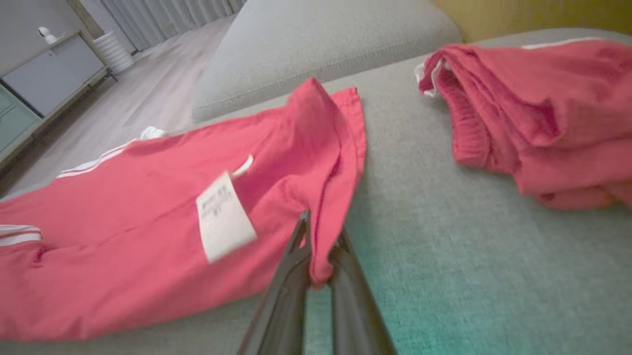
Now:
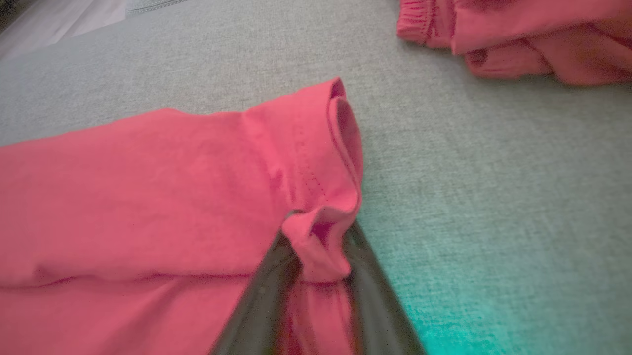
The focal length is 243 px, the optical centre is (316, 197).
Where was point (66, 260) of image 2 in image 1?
out of view
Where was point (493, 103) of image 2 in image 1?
[565, 235]
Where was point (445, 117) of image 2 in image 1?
[519, 252]
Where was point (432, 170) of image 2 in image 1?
[516, 316]
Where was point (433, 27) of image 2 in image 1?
[492, 156]
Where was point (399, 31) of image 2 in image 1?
[457, 158]
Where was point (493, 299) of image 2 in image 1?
out of view
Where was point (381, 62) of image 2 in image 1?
[443, 187]
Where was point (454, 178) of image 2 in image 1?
[540, 325]
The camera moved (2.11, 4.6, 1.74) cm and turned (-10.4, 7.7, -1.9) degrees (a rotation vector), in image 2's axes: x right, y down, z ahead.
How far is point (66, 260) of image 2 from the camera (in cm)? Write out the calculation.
Same point in image 1: out of view, so can't triangulate
Depth by eye ≈ 9.5 cm
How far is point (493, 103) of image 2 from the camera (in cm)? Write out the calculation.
Same point in image 1: (565, 235)
Lens distortion: too large to triangulate
Depth by eye ≈ 11.7 cm
